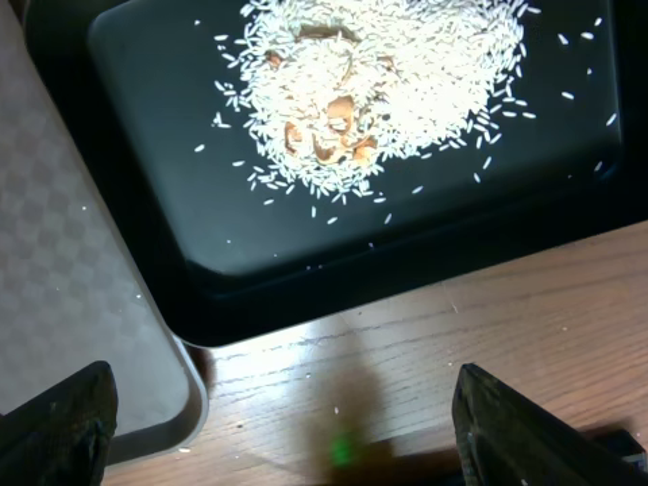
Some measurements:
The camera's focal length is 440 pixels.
### Range to point (605,317), in cm?
Maybe 29.6 cm.

### Please tell me the depth of point (443,315) as seen from the camera. (in cm)
It's about 28.7 cm away.

### Of point (402,390) and point (358,101), which is a longer way from the camera?
Point (402,390).

### I'm checking: point (207,235) further than 40 cm from the camera?
no

### What distance separates point (440,265) from the camera, in cm?
That's 23.8 cm.

### Range to point (290,73), in cm?
Close to 22.0 cm.

